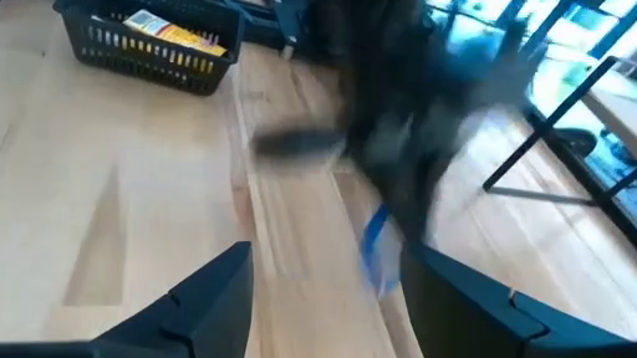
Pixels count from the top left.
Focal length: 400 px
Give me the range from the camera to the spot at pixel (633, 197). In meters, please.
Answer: 0.555 meters
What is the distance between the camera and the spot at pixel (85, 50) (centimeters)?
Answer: 35.5 centimeters
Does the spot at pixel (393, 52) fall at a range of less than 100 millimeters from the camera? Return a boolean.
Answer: False
